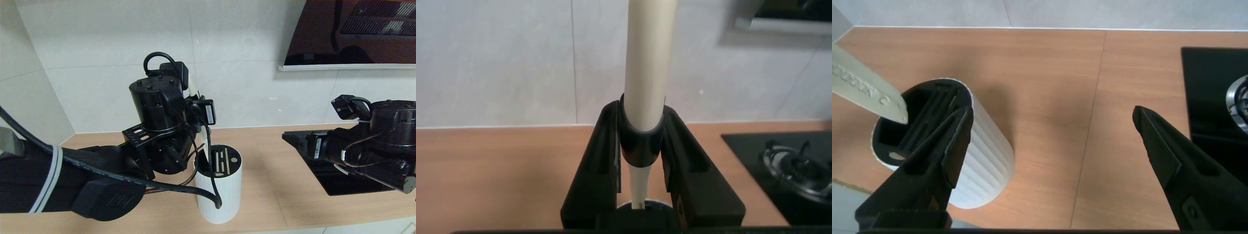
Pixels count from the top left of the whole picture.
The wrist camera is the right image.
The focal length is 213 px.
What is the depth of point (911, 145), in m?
0.266
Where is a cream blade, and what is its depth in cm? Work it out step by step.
Location: (862, 80)
Endpoints: (854, 103), (875, 74)
Apparent size = sqrt((875 - 854)**2 + (103 - 74)**2) = 36 px
Actual size ~ 3.8 cm
Distance = focal length * actual size / apparent size = 213 * 3.8 / 36 = 22.5 cm
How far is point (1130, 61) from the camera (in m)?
0.536
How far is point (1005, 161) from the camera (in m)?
0.387
